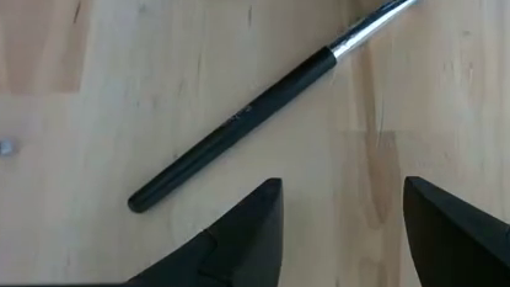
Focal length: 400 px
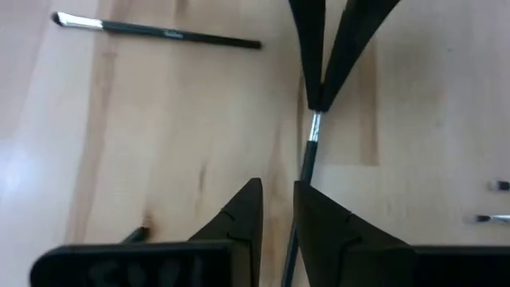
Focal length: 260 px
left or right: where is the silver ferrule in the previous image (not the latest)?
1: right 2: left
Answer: 1
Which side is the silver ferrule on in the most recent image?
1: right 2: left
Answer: 2
